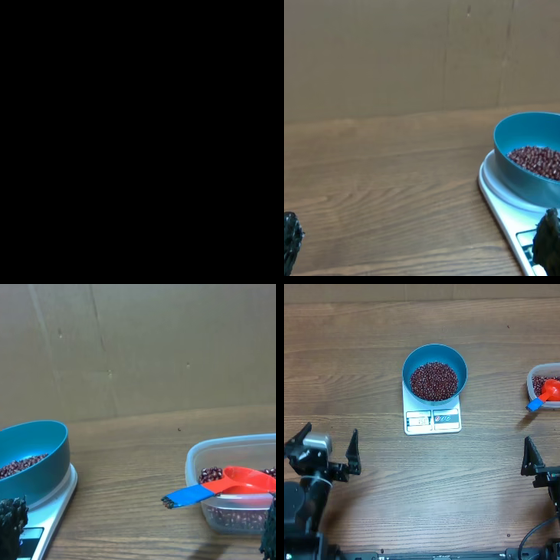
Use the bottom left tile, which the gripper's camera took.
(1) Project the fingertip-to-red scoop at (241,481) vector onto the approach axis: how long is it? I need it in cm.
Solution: 15.6
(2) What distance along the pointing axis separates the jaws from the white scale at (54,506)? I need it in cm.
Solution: 19.3
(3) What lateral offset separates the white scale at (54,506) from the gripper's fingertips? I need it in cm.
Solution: left by 13.2
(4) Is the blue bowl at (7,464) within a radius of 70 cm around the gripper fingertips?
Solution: Yep.
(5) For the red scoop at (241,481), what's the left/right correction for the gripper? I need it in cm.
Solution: right by 10.6
